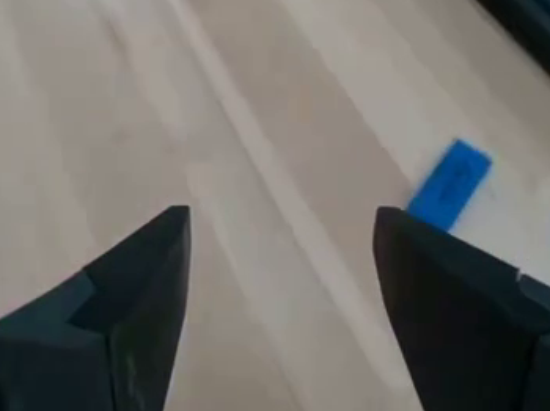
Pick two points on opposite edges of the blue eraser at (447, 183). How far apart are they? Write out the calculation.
Physical span ~ 1.9 cm
Endpoints: (432, 173), (469, 198)
Span in pixels = sqrt((469 - 432)**2 + (198 - 173)**2) = 45 px
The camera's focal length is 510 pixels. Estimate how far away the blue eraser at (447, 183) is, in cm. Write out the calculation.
Depth = focal length * physical span / span in pixels = 510 * 1.9 / 45 = 21.5 cm
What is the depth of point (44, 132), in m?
0.257
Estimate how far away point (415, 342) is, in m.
0.088
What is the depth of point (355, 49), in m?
0.278
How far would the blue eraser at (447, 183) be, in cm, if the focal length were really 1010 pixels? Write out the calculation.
Depth = focal length * physical span / span in pixels = 1010 * 1.9 / 45 = 42.6 cm
